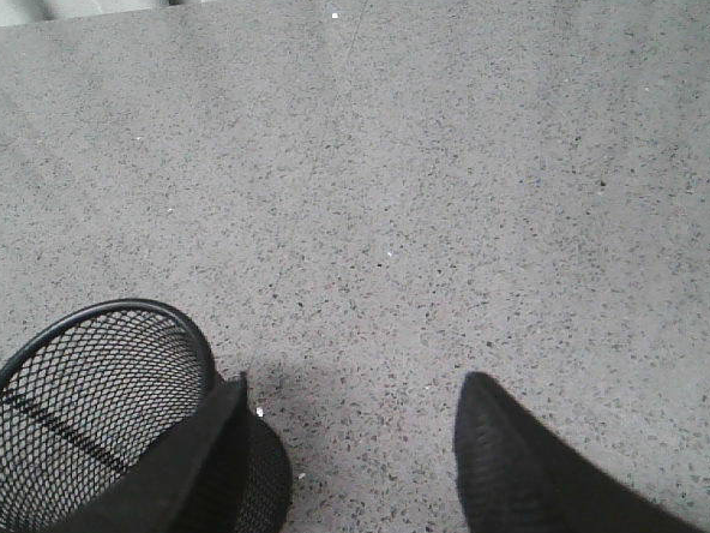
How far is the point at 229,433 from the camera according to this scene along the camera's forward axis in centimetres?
9.6

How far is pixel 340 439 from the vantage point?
0.897ft

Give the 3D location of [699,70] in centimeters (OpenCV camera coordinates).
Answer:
(21.5, -12.3, 36.8)

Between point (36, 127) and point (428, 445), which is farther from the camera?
point (36, 127)

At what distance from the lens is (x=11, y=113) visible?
0.528 metres

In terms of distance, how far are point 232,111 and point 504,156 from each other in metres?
0.217

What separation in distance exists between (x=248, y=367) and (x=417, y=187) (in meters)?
0.148

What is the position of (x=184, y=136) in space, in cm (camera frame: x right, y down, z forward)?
(-13.0, -9.9, 44.9)

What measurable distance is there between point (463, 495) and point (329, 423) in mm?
174

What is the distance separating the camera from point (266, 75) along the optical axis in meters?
0.476

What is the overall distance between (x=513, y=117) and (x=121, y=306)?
272 mm

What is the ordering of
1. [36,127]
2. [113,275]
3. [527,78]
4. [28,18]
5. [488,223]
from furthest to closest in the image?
[28,18] > [36,127] > [527,78] > [113,275] > [488,223]

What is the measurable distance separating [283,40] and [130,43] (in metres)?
0.163

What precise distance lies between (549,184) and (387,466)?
18.4 cm

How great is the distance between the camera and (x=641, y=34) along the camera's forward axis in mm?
402

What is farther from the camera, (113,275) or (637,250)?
(113,275)

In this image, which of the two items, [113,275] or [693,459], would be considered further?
[113,275]

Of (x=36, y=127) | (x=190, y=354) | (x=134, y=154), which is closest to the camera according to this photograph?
(x=190, y=354)

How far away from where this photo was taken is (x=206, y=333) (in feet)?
1.077

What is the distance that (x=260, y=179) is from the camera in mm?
399

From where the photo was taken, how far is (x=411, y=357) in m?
0.291

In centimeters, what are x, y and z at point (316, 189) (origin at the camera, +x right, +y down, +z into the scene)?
(-2.5, -5.0, 38.1)

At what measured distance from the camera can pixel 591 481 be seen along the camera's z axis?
0.076 meters
